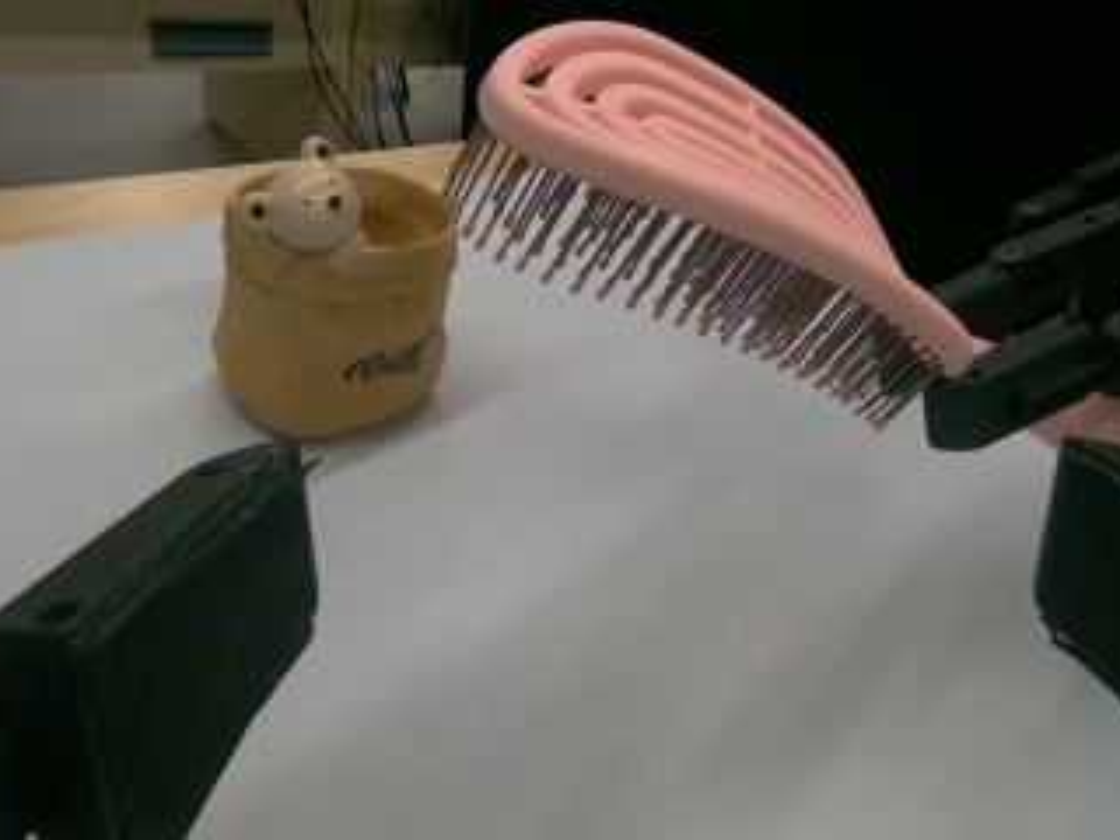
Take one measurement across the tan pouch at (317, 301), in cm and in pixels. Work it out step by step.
Actual size ≈ 7.3 cm
Endpoints: (225, 294), (441, 312)
Apparent size = √((441 − 225)² + (312 − 294)²) = 217 px
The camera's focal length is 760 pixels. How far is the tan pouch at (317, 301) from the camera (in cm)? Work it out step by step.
Depth = focal length × actual size / apparent size = 760 × 7.3 / 217 = 25.6 cm
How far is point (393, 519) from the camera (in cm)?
26.1
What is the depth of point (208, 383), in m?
0.292
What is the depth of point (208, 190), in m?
0.447
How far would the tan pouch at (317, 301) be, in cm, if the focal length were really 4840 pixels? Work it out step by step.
Depth = focal length × actual size / apparent size = 4840 × 7.3 / 217 = 162.8 cm
